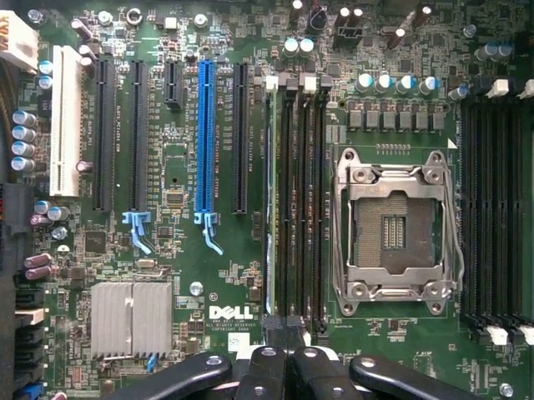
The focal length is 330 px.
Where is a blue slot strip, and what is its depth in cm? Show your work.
Position in the image: (204, 214)
Edges: (200, 61), (208, 247)
Size in the image = √((208 − 200)² + (247 − 61)²) = 186 px
Actual size ≈ 11.1 cm
Distance from the camera = focal length × actual size / size in the image = 330 × 11.1 / 186 = 19.7 cm
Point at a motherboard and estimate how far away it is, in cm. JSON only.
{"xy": [239, 164], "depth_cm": 19.6}
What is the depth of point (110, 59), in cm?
20.3
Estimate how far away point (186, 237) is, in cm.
20.3
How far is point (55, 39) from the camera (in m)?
0.20
